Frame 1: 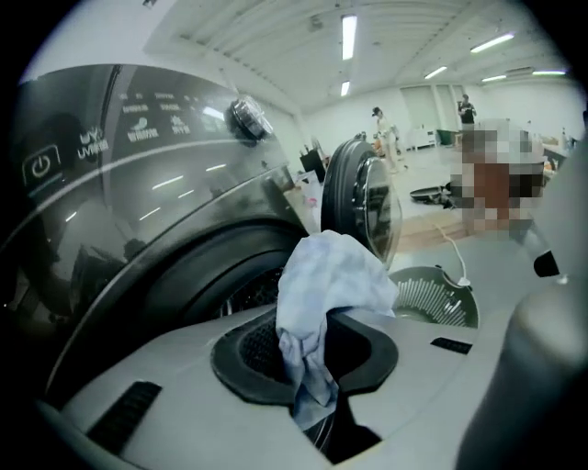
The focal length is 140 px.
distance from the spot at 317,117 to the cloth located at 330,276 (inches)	238.9
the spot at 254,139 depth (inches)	6.0
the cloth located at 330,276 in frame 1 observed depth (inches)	3.9
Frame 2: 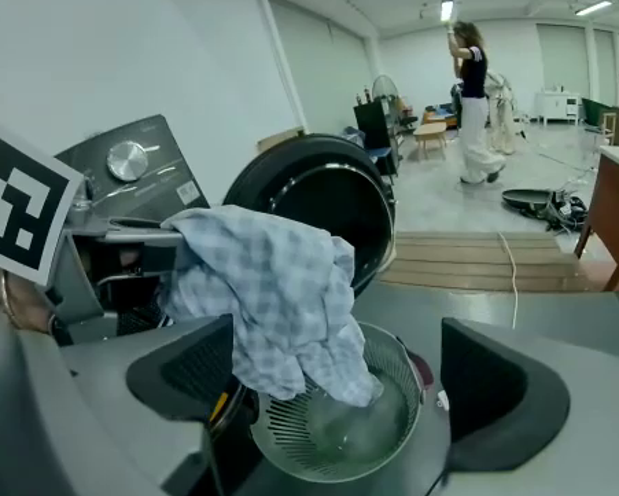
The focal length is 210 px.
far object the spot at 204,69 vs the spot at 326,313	spot at 204,69
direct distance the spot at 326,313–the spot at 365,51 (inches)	221.6
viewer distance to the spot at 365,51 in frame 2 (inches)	132.4
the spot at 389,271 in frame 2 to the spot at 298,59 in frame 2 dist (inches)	97.0
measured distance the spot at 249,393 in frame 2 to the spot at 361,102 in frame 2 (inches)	131.8
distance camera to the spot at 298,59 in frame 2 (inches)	71.7
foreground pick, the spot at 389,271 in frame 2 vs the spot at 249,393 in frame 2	spot at 249,393 in frame 2
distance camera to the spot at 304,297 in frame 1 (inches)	3.5
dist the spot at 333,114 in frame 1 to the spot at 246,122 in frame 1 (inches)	233.9
